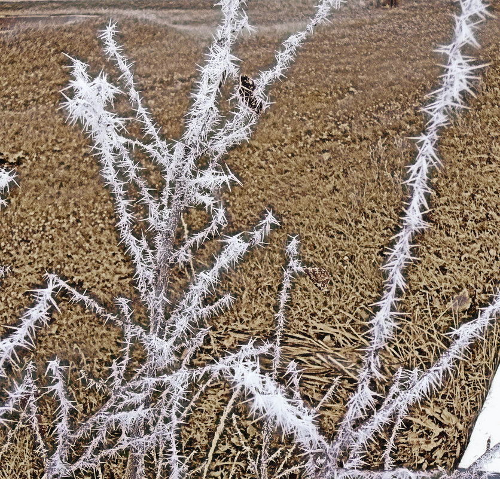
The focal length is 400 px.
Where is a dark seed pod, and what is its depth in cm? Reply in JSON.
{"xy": [249, 94], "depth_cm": 19.6}
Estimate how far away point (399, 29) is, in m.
0.197
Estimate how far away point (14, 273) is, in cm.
19.4
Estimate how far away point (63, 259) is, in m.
0.194
